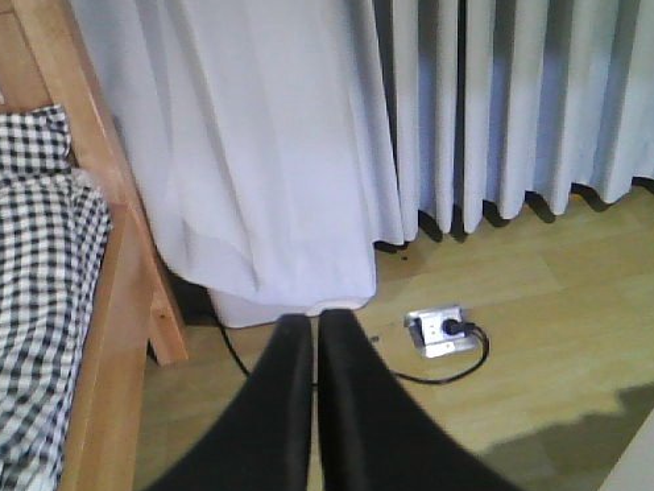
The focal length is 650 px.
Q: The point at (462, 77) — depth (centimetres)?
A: Around 130.7 cm.
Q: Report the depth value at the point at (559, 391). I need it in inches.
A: Around 48.3 in.
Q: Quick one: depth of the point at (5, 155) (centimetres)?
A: Around 96.7 cm.
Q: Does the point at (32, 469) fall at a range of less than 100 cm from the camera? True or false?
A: True.
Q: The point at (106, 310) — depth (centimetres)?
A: Around 90.6 cm.
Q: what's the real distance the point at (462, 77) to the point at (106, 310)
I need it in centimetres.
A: Around 82.3 cm.
